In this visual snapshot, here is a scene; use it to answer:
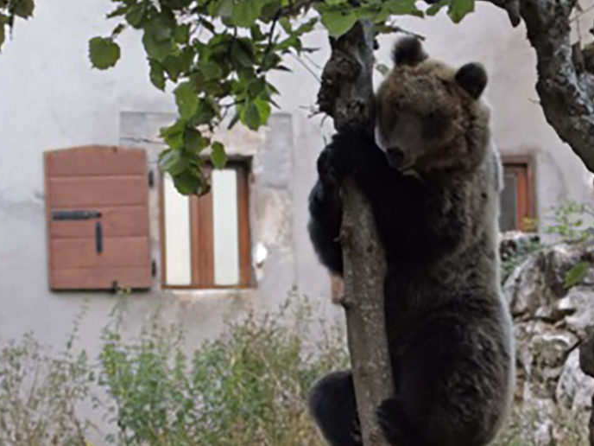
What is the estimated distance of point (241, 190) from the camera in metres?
20.3

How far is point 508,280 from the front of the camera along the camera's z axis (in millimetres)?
17042

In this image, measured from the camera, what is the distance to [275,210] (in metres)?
20.0

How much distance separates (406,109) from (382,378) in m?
1.72

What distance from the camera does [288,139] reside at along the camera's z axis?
2020cm

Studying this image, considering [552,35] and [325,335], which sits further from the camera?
[325,335]

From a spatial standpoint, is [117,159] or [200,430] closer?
[200,430]

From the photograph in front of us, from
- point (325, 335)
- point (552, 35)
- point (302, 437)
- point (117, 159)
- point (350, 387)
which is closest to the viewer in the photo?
point (552, 35)

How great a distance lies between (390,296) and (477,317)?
0.95 ft

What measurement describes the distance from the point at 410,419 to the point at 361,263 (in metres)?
1.27

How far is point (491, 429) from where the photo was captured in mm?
7846

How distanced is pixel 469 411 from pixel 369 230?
142 cm

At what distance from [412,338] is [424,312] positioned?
12 cm

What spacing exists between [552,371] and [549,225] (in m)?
5.09

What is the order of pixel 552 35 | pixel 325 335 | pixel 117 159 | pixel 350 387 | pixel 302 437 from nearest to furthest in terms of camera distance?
pixel 552 35 < pixel 350 387 < pixel 302 437 < pixel 325 335 < pixel 117 159

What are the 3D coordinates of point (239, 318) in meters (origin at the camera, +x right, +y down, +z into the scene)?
(-0.43, 0.71, 19.41)

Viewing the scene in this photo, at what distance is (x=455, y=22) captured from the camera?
19.1 ft

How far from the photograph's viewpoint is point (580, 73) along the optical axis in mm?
6119

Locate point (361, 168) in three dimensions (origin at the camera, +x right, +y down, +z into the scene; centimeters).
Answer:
(17, -14, 678)

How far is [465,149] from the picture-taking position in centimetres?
792

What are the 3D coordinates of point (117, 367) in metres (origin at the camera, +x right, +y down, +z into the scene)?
(-0.98, 0.79, 14.28)

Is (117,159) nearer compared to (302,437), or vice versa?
(302,437)

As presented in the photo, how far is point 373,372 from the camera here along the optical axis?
6214 millimetres
